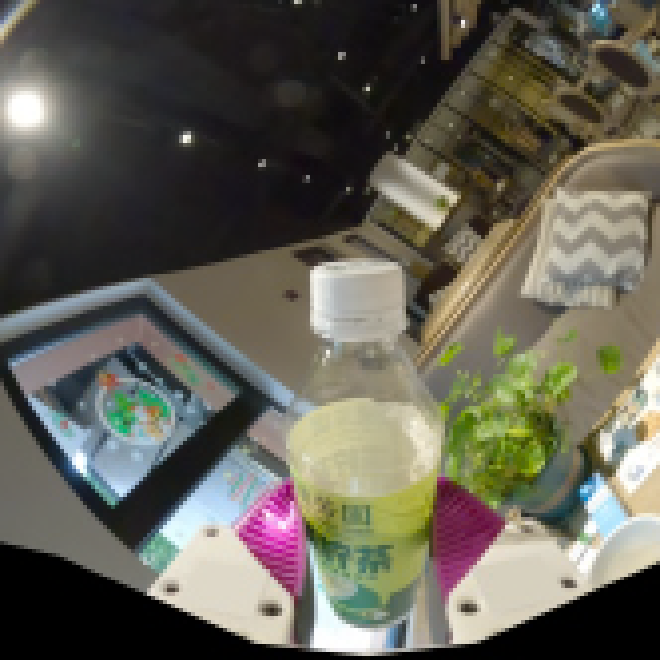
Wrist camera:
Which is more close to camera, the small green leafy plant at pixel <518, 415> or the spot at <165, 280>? small green leafy plant at pixel <518, 415>
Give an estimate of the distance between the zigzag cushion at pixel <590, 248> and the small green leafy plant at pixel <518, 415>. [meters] 0.87
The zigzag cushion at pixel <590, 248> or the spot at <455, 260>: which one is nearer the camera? zigzag cushion at pixel <590, 248>
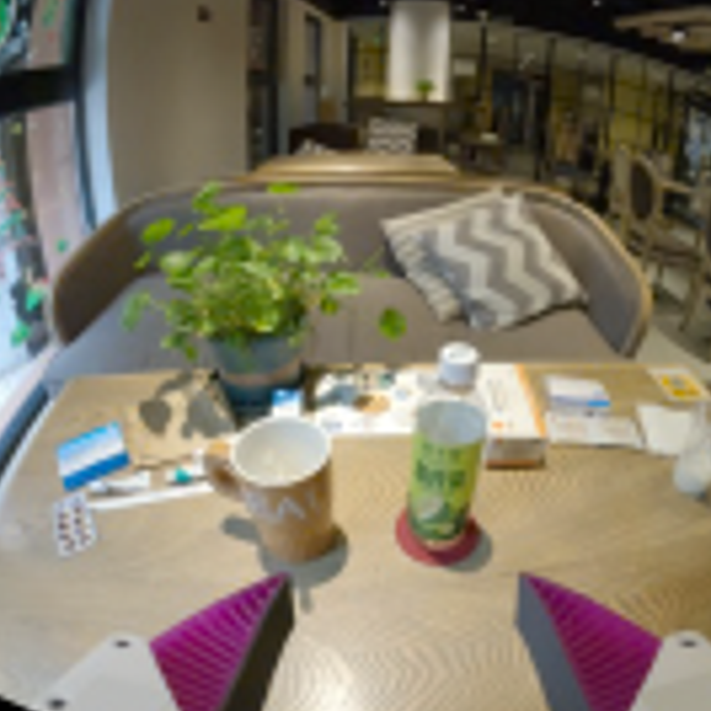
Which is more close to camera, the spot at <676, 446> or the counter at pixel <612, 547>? counter at pixel <612, 547>
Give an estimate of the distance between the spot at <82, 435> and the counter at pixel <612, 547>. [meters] 0.69
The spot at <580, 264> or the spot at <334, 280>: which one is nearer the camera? spot at <334, 280>
